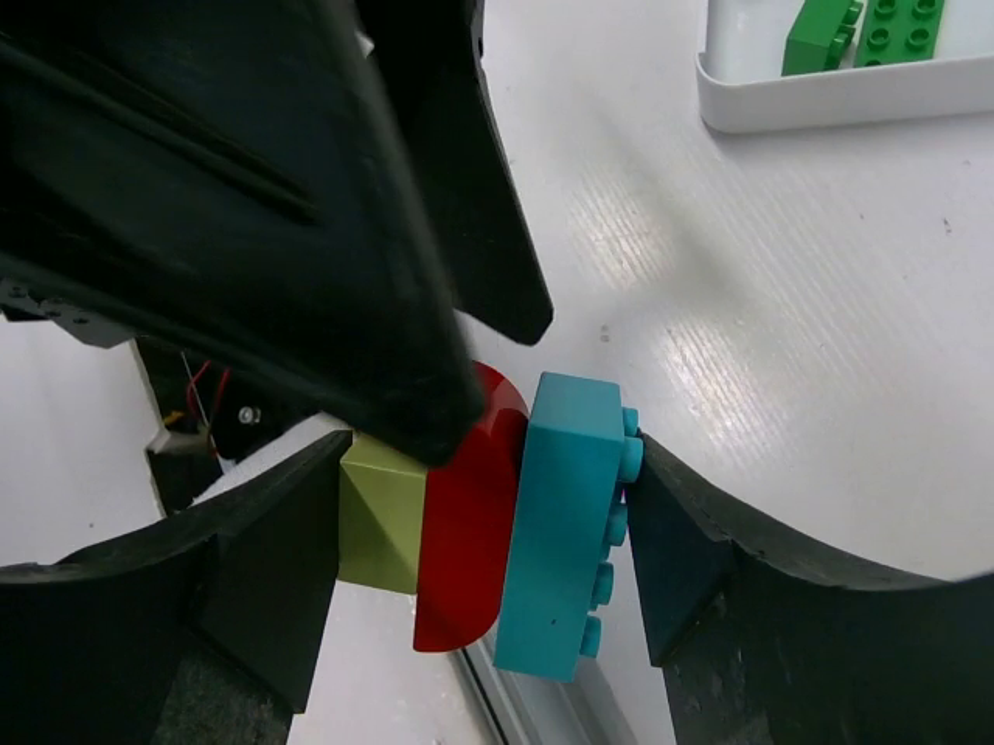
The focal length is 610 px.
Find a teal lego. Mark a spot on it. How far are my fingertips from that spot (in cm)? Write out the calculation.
Where the fingertips would meet: at (486, 446), depth ≈ 14.9 cm
Teal lego: at (581, 443), depth ≈ 11.8 cm
Forward = object depth − fingertip depth = 11.8 − 14.9 = -3.1 cm
Right of the fingertips ≈ 2.0 cm
Down from the fingertips ≈ -0.5 cm
Straight-line distance = √(forward² + right² + down²) = √((-3.1)² + 2.0² + (-0.5)²) = 3.7 cm
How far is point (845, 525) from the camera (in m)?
0.264
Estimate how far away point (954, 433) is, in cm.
25.6
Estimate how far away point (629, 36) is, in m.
0.340
